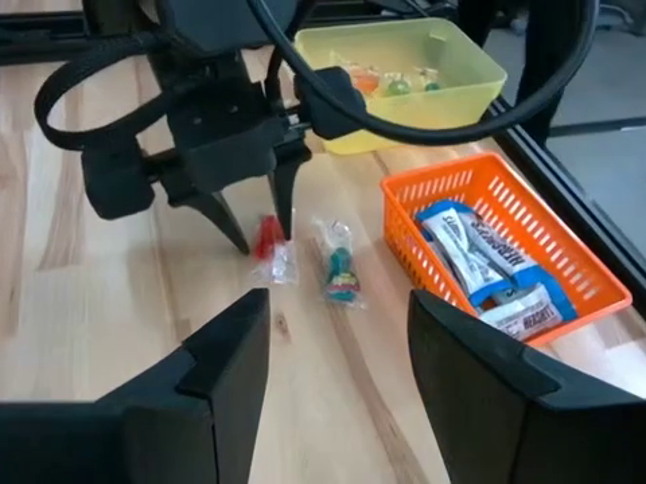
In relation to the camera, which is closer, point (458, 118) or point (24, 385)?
point (24, 385)

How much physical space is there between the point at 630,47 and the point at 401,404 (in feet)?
9.952

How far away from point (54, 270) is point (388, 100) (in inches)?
11.80

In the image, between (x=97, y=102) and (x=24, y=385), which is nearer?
(x=24, y=385)

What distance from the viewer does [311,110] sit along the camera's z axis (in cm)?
28.0

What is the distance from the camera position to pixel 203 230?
352 mm

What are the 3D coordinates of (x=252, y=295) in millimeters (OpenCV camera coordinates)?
(-17, 13, 103)

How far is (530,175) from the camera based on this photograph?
1.421ft

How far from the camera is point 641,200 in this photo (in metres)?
1.718

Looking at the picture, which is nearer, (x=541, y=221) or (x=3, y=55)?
(x=541, y=221)

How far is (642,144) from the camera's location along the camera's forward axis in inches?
76.90

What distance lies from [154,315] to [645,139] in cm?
233.6

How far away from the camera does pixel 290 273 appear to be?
33.6cm

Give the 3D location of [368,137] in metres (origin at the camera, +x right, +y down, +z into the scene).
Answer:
(0.042, -0.098, 0.416)

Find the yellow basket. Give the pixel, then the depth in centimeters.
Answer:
(397, 61), 50.7 centimeters

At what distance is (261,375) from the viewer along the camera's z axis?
0.093 meters

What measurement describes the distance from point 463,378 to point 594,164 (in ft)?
6.815

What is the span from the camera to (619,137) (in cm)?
196.2
